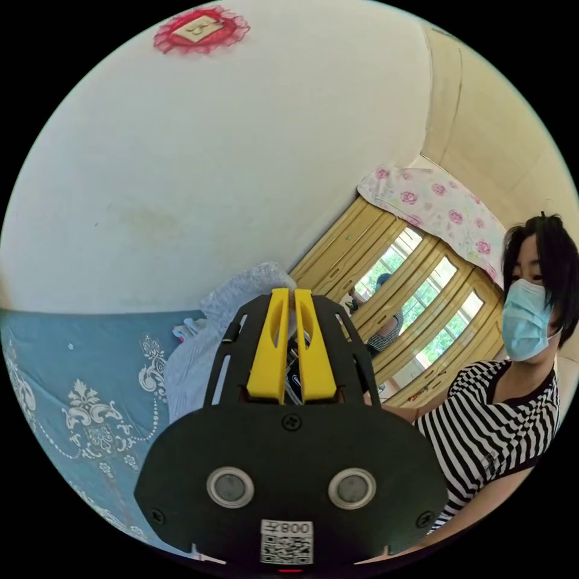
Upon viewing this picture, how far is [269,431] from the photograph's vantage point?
0.143ft

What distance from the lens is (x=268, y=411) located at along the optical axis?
1.94 inches

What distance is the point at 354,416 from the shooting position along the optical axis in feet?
0.154

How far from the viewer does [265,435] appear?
0.043m

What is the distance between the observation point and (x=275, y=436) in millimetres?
42
